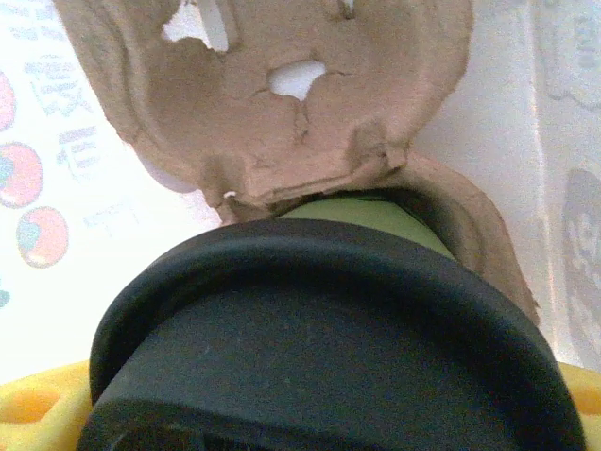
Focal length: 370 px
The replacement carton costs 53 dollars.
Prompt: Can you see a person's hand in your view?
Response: No, there is no hand in view.

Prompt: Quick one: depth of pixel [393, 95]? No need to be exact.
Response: About 111mm.

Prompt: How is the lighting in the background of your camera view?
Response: Bright and washed out

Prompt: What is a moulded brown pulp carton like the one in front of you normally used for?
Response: Holding and protecting fragile items

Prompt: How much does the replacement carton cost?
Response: The replacement carton costs 53 dollars.

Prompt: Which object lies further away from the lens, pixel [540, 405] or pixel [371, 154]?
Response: Pixel [371, 154].

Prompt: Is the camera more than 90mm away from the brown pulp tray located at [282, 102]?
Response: Yes.

